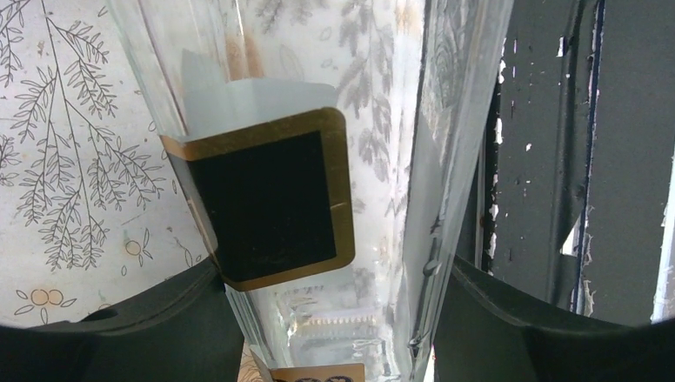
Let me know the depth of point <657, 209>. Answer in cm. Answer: 23.7 cm or so.
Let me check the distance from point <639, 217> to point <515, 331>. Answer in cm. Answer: The distance is about 23.9 cm.
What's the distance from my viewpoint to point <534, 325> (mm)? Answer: Maybe 66 mm.
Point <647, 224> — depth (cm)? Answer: It's roughly 23.9 cm from the lens.
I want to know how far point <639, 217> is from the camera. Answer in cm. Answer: That's 23.7 cm.
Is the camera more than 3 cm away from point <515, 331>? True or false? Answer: true
